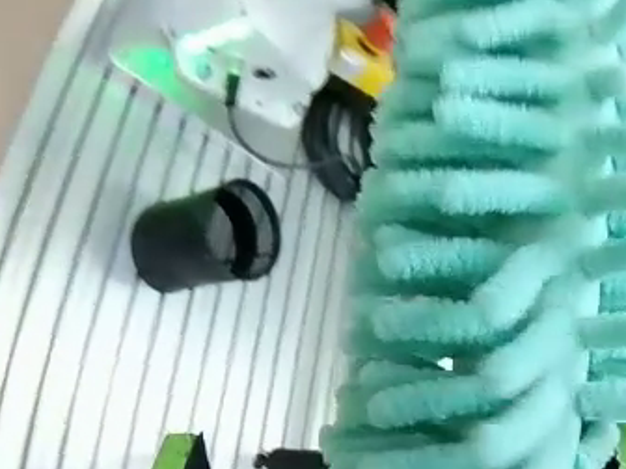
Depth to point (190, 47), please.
58.7 centimetres
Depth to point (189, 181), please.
61.1 centimetres
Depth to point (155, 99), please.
59.2 centimetres
